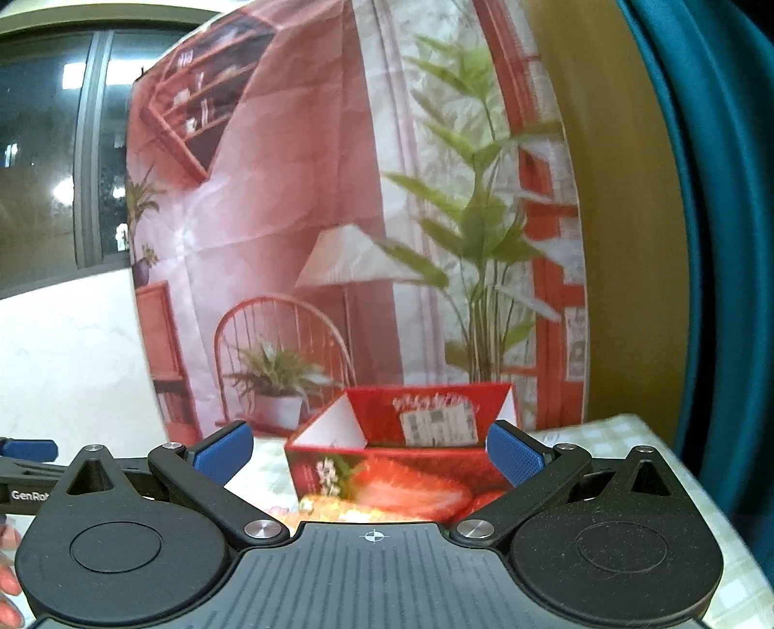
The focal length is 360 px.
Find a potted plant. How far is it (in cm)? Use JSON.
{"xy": [275, 381], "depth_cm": 91.0}
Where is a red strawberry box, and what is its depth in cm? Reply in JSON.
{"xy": [382, 459], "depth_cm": 42.7}
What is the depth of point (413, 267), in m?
0.728
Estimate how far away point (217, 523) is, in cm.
5.9
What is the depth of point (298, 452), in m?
0.468
